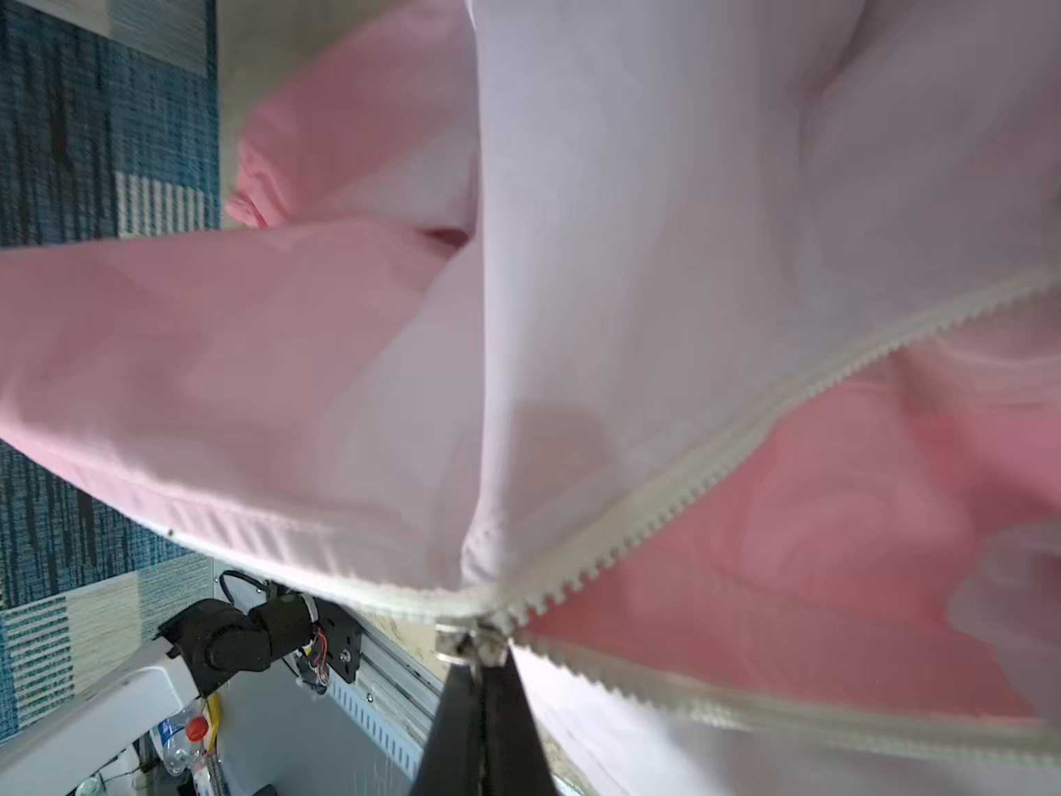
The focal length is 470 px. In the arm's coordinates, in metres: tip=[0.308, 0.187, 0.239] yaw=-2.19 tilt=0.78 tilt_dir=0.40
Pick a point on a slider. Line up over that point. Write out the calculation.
Slider: at (473, 640)
Going straight down, the gripper lands at: (732, 475)
Offset right in the image: about 0.003 m
Offset up in the image: about 0.011 m (measured in the arm's xy plane; from this camera angle, the point appears below the landing spot)
Image right, in the arm's axes = (cos(yaw), sin(yaw)) = (cos(-2.19), sin(-2.19)) = (-0.580, -0.814)
Image up, in the arm's axes = (-sin(yaw), cos(yaw)) = (0.814, -0.580)
Move = offset right * image right + offset up * image up = 0.003 * (-0.580, -0.814) + 0.011 * (0.814, -0.580) = (0.007, -0.009) m
New position = tip + move = (0.308, 0.187) + (0.007, -0.009) = (0.315, 0.178) m
Length of the move = sqrt(0.007^2 + (-0.009)^2) = 0.011 m
Already lined up (within 0.02 m)? 0.011 < 0.02, so yes
